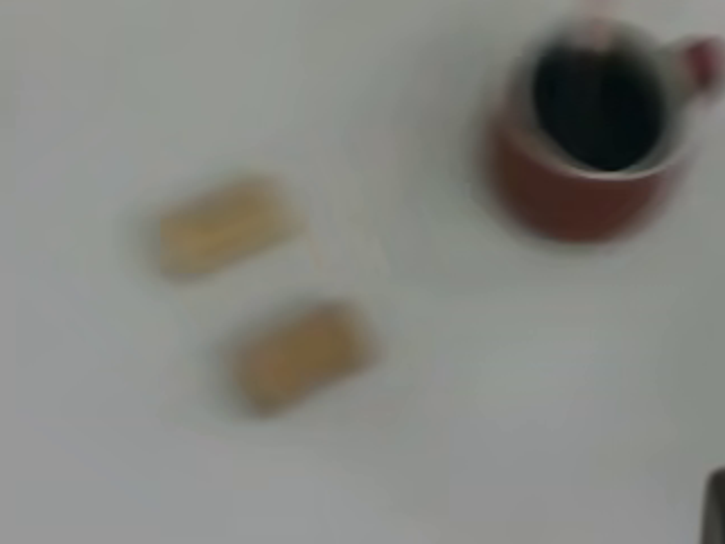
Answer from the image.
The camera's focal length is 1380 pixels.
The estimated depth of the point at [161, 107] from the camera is 0.68 metres.
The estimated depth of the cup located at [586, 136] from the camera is 0.63 metres.
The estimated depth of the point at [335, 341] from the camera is 0.62 metres.
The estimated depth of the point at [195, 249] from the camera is 0.65 metres.
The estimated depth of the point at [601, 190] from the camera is 0.62 metres.
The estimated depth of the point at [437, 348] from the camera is 0.65 metres.
